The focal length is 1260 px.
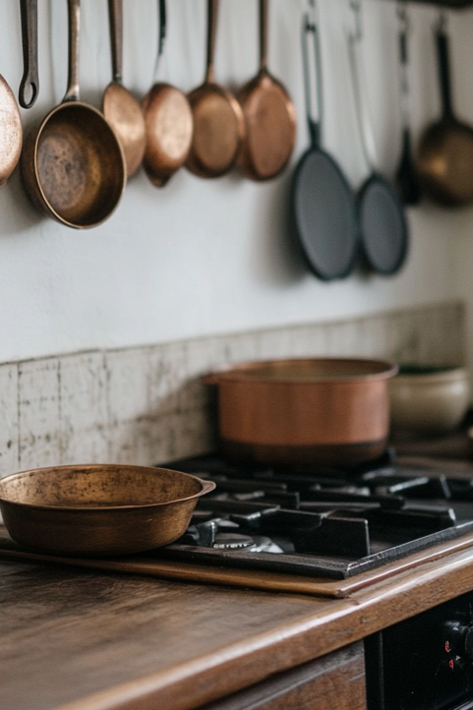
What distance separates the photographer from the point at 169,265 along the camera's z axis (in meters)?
2.14

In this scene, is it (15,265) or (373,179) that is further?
(373,179)

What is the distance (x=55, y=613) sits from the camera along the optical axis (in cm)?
135

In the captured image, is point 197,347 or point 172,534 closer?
point 172,534

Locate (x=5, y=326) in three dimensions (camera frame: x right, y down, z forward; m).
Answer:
(-0.34, -0.04, 1.85)

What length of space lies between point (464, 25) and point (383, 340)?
0.79 m

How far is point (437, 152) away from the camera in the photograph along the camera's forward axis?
278 centimetres

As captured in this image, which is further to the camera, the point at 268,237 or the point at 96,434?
the point at 268,237

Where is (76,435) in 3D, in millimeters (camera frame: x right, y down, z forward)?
(-246, 122, 1945)

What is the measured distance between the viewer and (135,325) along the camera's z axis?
2.07 meters

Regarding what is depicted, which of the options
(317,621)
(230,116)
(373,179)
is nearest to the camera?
(317,621)

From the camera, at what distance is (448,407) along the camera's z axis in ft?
7.96

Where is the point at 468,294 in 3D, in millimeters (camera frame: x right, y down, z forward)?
(538, -141, 2931)

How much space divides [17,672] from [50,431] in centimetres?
76

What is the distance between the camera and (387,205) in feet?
8.63

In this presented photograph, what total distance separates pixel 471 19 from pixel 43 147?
140 centimetres

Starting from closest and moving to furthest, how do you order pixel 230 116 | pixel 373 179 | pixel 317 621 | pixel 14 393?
1. pixel 317 621
2. pixel 14 393
3. pixel 230 116
4. pixel 373 179

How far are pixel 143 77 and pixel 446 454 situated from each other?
89 cm

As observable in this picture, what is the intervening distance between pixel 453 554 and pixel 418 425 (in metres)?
0.84

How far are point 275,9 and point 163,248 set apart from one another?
1.84ft

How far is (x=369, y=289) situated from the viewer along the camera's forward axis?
264 centimetres

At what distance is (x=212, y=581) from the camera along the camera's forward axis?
1.45 m

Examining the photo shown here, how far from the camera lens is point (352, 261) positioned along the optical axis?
97.9 inches
